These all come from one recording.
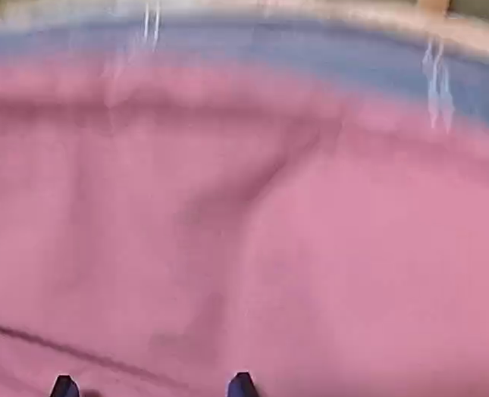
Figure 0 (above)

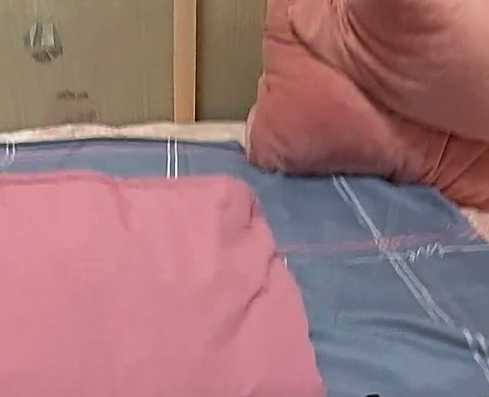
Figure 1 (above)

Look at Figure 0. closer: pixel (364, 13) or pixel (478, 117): pixel (478, 117)
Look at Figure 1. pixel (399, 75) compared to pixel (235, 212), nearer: pixel (235, 212)
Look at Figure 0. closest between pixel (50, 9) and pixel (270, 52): pixel (270, 52)
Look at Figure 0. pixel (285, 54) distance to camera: 19.6 inches
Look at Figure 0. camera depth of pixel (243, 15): 22.8 inches
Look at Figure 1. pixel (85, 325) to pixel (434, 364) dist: 14.3 inches
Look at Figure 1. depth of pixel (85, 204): 19.1 inches
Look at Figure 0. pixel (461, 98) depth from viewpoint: 18.5 inches
